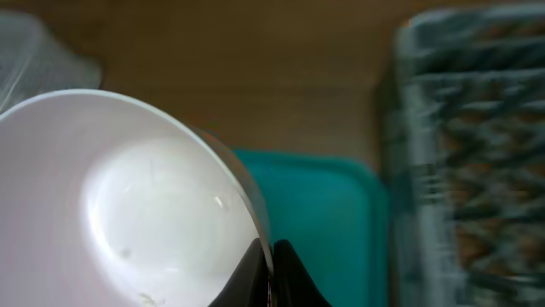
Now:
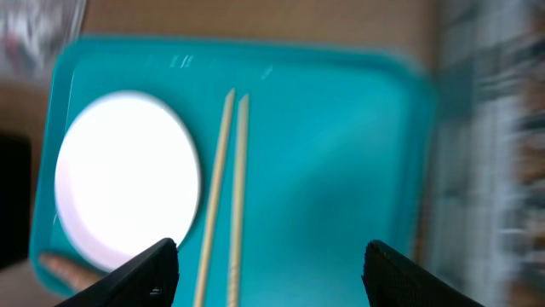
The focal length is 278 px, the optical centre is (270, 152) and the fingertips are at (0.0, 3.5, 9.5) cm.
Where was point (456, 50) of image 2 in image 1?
[395, 163]
